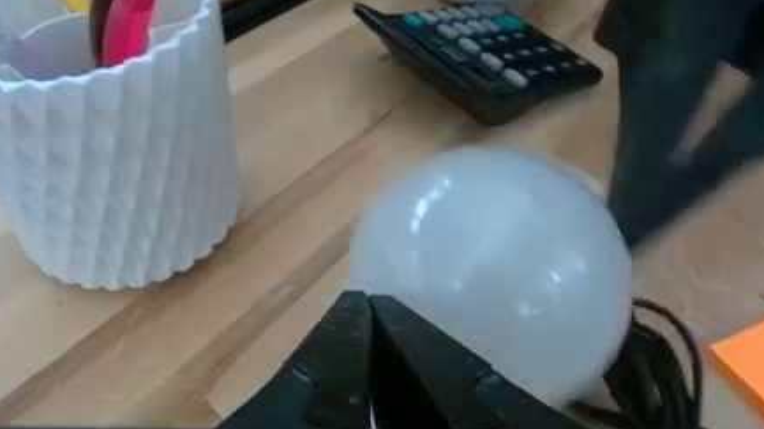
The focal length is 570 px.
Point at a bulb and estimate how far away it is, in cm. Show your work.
Location: (487, 242)
Edges: (392, 187), (628, 327)
Apparent size = sqrt((628 - 392)^2 + (327 - 187)^2) = 274 px
Physical size: about 5.9 cm
Depth = focal length * physical size / apparent size = 570 * 5.9 / 274 = 12.3 cm
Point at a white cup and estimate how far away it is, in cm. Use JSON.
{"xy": [99, 145], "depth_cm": 20.5}
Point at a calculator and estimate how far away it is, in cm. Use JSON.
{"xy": [494, 64], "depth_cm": 36.5}
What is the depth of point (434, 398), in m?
0.065
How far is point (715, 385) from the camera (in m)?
0.247
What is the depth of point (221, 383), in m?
0.243
